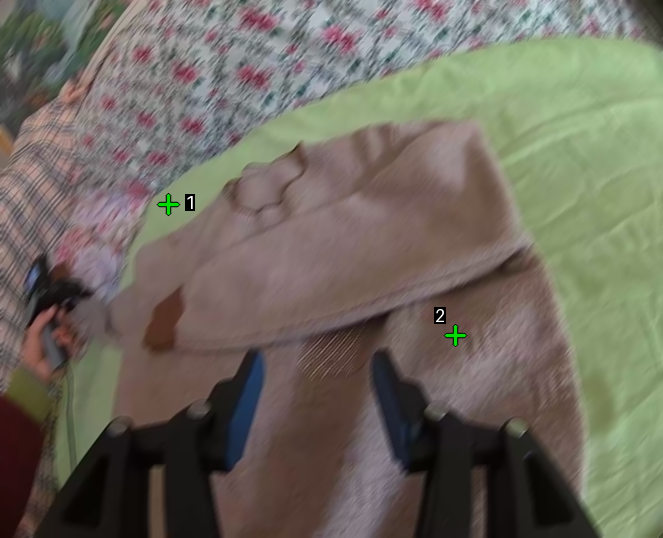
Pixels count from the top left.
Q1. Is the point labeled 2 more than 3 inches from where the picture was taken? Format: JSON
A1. {"estimate": true}

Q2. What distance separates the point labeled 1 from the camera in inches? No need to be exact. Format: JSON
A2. {"estimate_in": 19}

